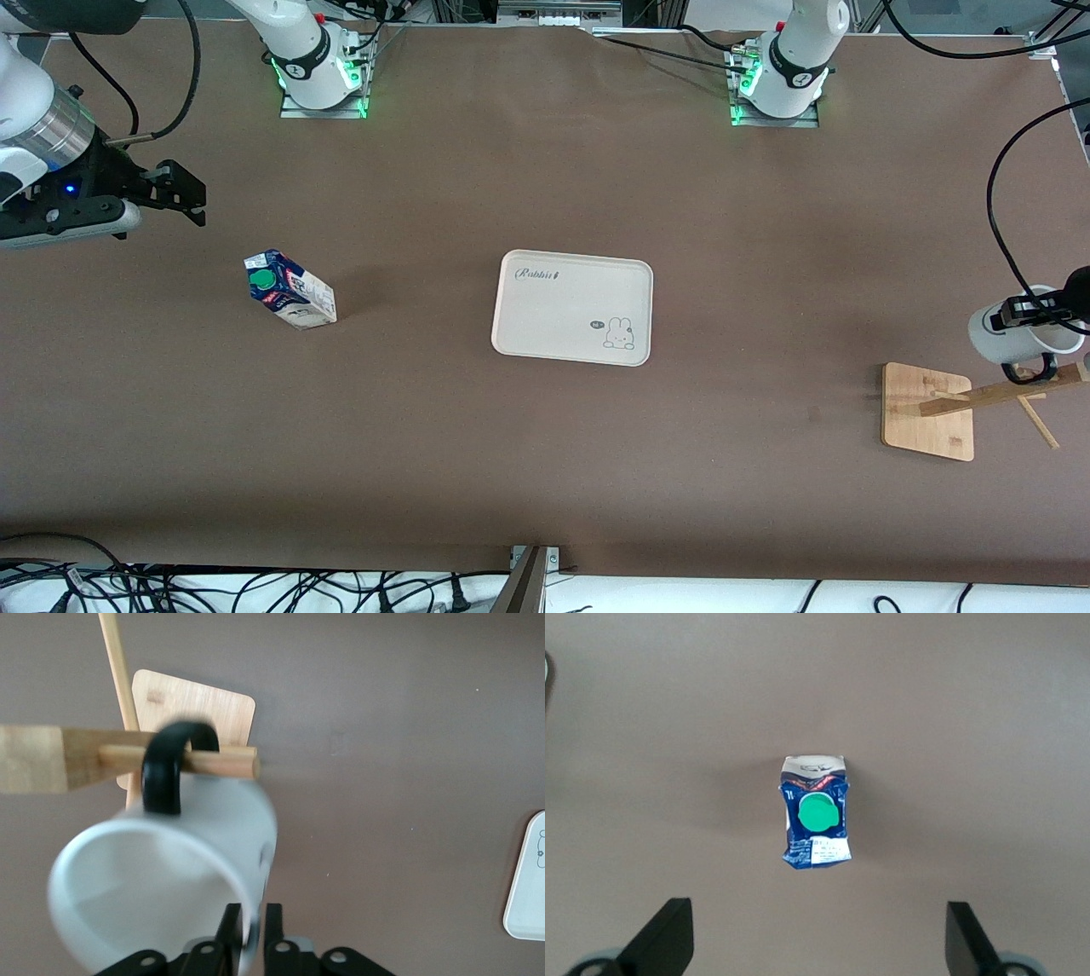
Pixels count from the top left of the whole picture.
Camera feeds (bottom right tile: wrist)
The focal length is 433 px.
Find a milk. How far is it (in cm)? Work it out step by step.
Pixel: (817, 811)
Edges: (787, 813), (844, 810)
Apparent size = sqrt((844 - 787)^2 + (813 - 810)^2) = 57 px
Physical size: about 5.1 cm
Distance from the camera = focal length * physical size / apparent size = 433 * 5.1 / 57 = 38.7 cm
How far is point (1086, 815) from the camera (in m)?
0.59
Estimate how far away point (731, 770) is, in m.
0.56
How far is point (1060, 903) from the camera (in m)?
0.60
